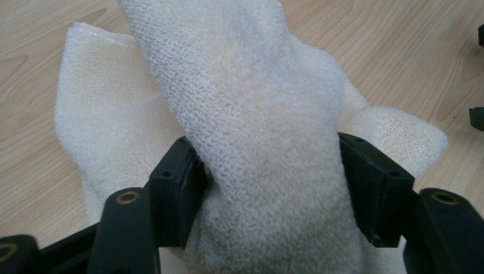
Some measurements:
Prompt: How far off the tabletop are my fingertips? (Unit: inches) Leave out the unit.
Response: 2.8

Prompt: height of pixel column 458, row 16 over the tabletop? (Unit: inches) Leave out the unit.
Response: 0.0

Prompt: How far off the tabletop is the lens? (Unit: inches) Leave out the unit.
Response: 7.0

